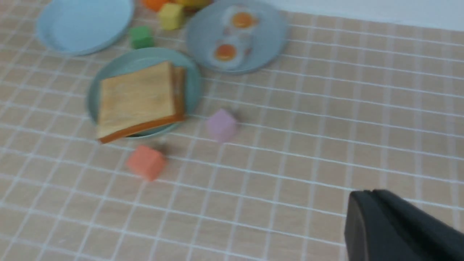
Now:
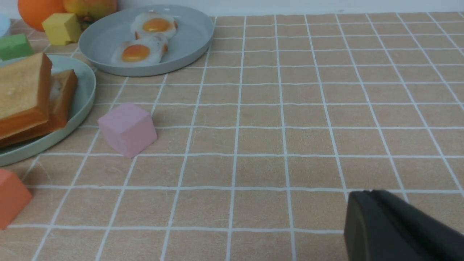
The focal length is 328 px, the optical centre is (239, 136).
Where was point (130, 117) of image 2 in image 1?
[223, 122]
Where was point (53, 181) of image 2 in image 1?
[176, 152]
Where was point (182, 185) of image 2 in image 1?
[249, 169]
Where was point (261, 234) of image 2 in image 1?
[292, 209]
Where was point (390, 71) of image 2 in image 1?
[414, 97]
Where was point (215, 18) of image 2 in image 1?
[289, 14]
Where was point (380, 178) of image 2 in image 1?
[372, 187]
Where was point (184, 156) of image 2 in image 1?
[252, 148]
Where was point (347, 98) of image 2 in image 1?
[372, 118]
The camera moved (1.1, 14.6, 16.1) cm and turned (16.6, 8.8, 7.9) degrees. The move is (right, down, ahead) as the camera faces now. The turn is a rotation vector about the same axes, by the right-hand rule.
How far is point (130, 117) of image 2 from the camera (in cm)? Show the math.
In image 1: (223, 122)
Lens distortion: small
With the camera's turn undone = (223, 122) rotated by (-16.6, -8.8, -7.9) degrees = (175, 225)
Parallax in y = 225 - 117 = 108 px
Pixels from centre = 225 - 136 = 89 px
Depth = (focal length * move down - pixels from centre * move ahead) / parallax = (328 * 14.6 - 89 * 16.1) / 108 = (4788.8 - 1432.9) / 108 = 3355.9 / 108 = 31.1 cm
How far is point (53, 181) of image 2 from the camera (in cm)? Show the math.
In image 1: (176, 152)
Lens distortion: small
With the camera's turn undone = (176, 152) rotated by (-16.6, -8.8, -7.9) degrees = (126, 268)
Parallax in y = 268 - 181 = 87 px
Pixels from centre = 268 - 136 = 132 px
Depth = (focal length * move down - pixels from centre * move ahead) / parallax = (328 * 14.6 - 132 * 16.1) / 87 = (4788.8 - 2125.2) / 87 = 2663.6 / 87 = 30.6 cm
